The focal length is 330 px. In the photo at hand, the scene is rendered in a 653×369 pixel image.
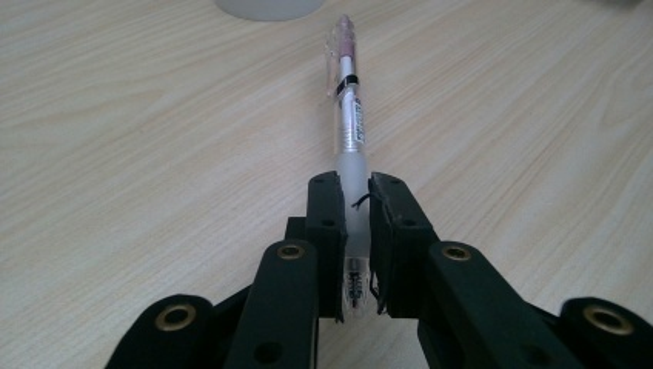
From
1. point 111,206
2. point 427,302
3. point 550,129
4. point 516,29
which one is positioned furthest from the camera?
point 516,29

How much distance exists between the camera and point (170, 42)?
20.7cm

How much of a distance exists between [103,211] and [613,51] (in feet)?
1.03

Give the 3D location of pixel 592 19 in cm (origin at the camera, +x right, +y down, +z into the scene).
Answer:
(20.2, -12.5, 25.0)

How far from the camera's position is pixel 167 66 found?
0.19 metres

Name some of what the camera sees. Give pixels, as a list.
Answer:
- clear pen (350,116)

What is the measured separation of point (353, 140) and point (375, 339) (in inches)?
2.63

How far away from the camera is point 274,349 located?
0.163ft

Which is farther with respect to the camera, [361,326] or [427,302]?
[361,326]

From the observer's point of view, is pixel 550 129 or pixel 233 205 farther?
pixel 550 129

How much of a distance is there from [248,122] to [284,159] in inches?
1.21

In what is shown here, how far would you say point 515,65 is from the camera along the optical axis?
0.21 metres

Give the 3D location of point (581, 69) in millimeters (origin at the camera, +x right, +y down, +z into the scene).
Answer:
(162, -72, 208)

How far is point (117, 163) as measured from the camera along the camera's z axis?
0.483 feet

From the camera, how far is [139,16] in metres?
0.22

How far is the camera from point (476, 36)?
227mm

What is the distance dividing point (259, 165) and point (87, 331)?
0.09 meters

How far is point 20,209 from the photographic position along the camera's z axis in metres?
0.13
